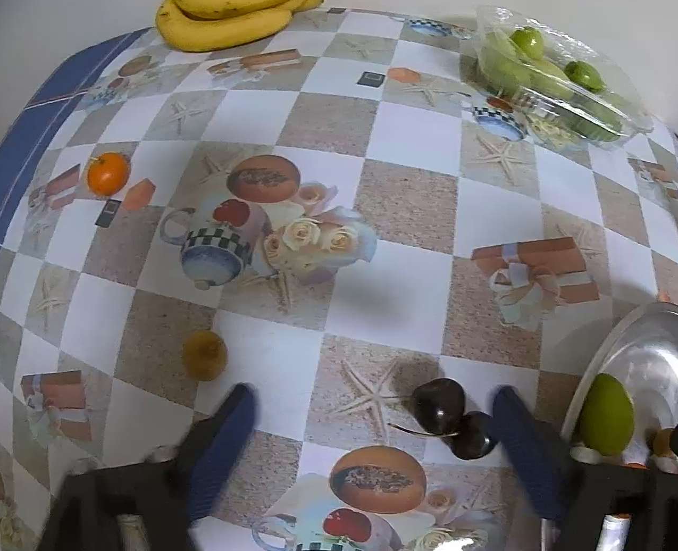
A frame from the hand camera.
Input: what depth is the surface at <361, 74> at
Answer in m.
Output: 0.253 meters
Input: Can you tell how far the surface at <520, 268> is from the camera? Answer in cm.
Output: 18.9 centimeters
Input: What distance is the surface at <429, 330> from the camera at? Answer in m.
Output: 0.179 meters
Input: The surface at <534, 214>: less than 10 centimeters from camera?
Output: no
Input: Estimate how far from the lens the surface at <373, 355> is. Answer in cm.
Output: 17.6 centimeters
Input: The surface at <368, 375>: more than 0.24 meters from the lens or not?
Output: no
